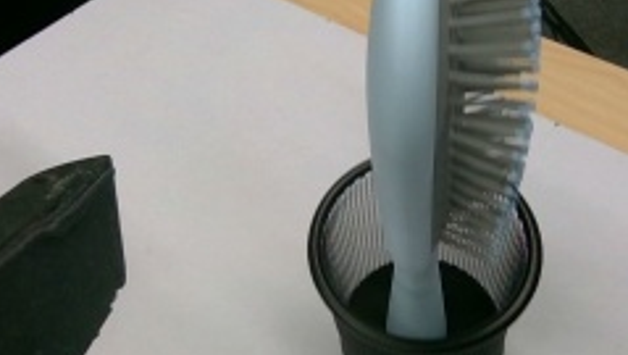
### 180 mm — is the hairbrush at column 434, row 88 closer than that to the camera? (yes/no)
Yes.

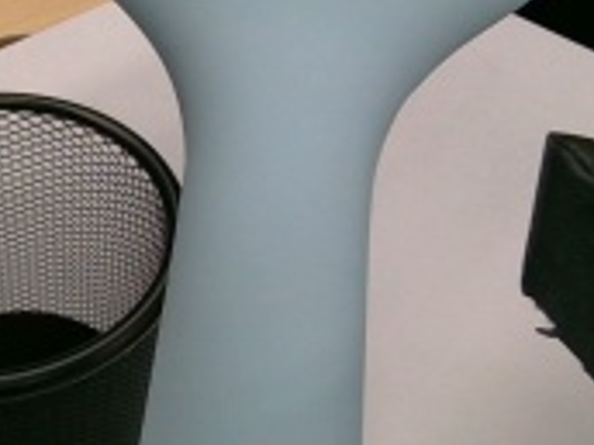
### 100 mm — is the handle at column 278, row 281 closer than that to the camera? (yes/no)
Yes.

